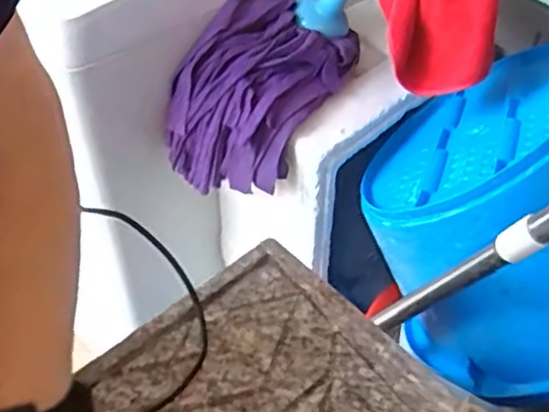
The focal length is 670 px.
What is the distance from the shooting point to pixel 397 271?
710 millimetres

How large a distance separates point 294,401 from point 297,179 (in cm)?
32.1

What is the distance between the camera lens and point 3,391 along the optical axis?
38.4 cm

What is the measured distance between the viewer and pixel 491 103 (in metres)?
0.727

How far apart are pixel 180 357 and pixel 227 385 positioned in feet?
0.134

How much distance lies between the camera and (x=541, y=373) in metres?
0.614

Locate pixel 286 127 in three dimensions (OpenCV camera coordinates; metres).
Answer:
(0.014, -0.090, 0.756)

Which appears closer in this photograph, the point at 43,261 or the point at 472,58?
the point at 43,261

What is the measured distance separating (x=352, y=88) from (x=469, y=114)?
150 millimetres

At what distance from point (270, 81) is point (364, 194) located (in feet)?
0.564

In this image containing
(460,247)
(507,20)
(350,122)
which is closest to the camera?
(460,247)

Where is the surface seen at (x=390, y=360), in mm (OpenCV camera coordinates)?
(89, 116, 518)

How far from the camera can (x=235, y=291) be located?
0.563m

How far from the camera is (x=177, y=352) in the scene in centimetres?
52.8

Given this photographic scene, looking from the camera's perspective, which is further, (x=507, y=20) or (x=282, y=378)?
(x=507, y=20)

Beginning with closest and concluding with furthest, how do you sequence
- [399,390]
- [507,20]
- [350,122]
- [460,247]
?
1. [399,390]
2. [460,247]
3. [350,122]
4. [507,20]

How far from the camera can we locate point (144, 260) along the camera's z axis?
3.172 ft

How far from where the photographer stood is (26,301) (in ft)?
1.250

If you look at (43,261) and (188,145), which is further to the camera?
(188,145)

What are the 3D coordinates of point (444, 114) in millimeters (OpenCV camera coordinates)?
(208, -112, 795)

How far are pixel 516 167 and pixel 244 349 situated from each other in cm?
27.1

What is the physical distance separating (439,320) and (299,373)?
8.10 inches

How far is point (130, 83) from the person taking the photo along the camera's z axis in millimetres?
876
